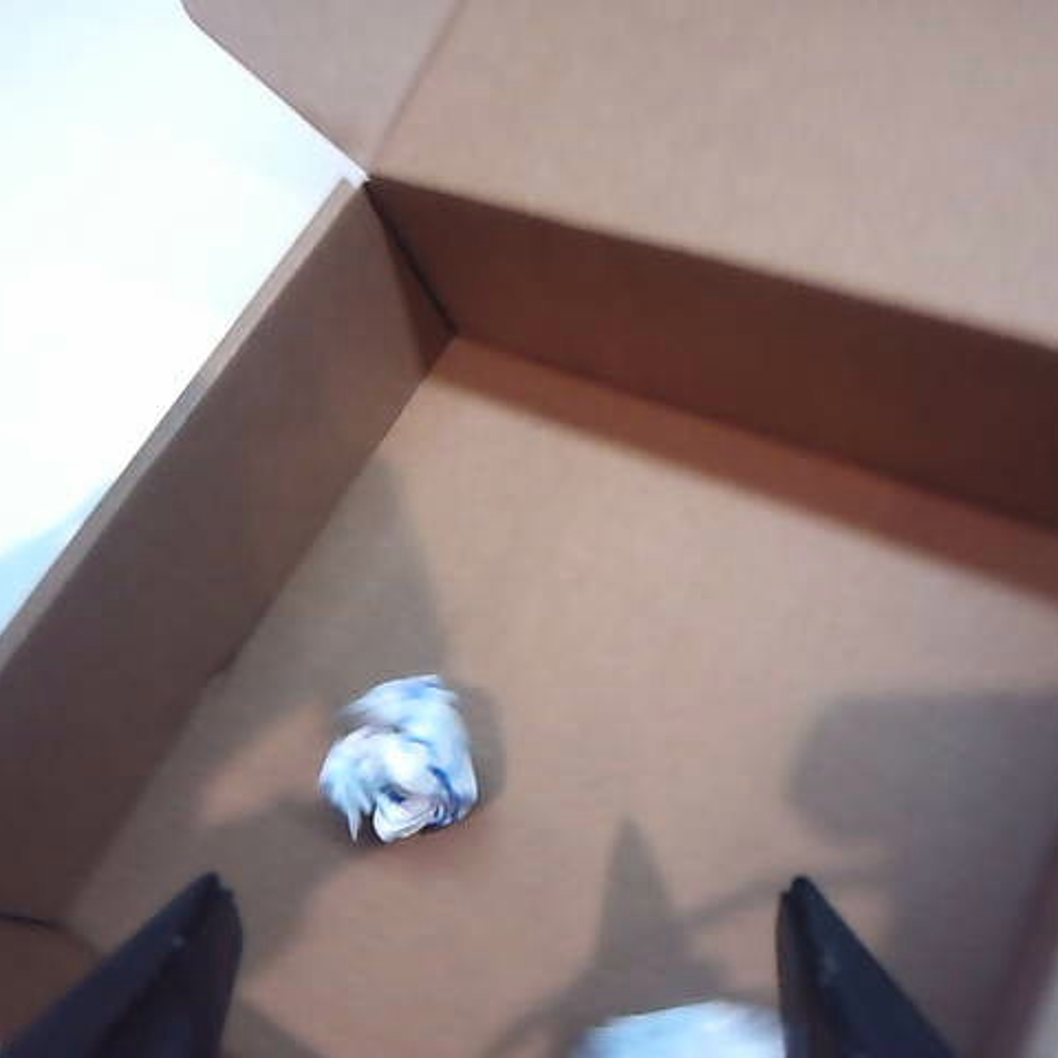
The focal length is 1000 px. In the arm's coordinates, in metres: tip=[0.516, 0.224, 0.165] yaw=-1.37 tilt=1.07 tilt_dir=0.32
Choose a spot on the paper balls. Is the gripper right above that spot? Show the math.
Paper balls: at (400, 759)
Spot straight below the gripper: (684, 1004)
Offset right in the image ≈ -0.060 m
Offset up in the image ≈ 0.047 m
Image right, in the arm's axes = (cos(yaw), sin(yaw)) = (cos(-1.37), sin(-1.37)) = (0.199, -0.980)
Image up, in the arm's axes = (-sin(yaw), cos(yaw)) = (0.980, 0.199)
Move = offset right × image right + offset up × image up = -0.060 × (0.199, -0.980) + 0.047 × (0.980, 0.199) = (0.034, 0.068) m
Goal = tip + move = (0.516, 0.224) + (0.034, 0.068) = (0.550, 0.292) m
Length of the move = √(0.034² + 0.068²) = 0.076 m
Lined up (within 0.02 m)? 0.076 ≥ 0.02, so no
